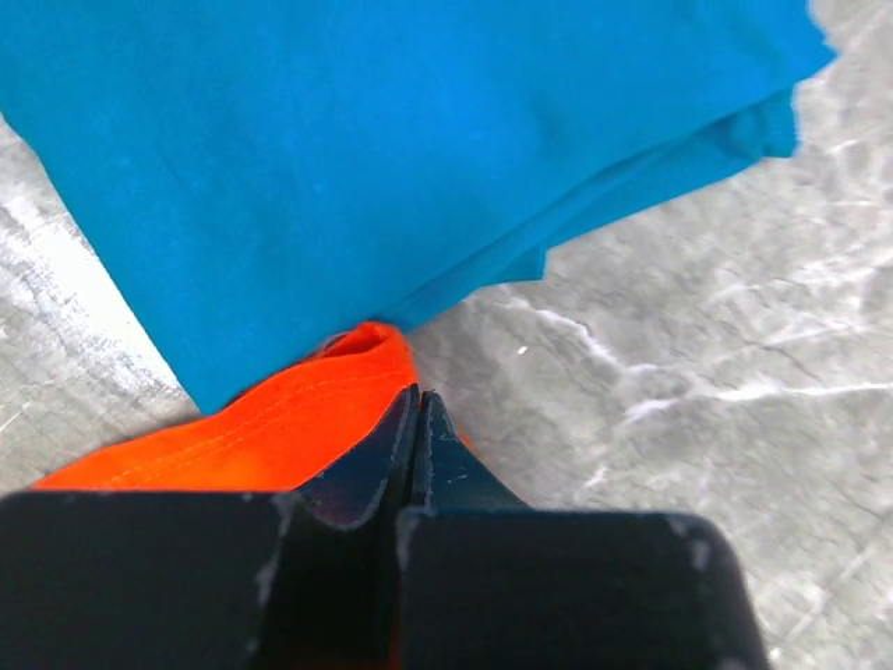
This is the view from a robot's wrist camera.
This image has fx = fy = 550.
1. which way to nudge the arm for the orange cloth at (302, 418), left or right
left
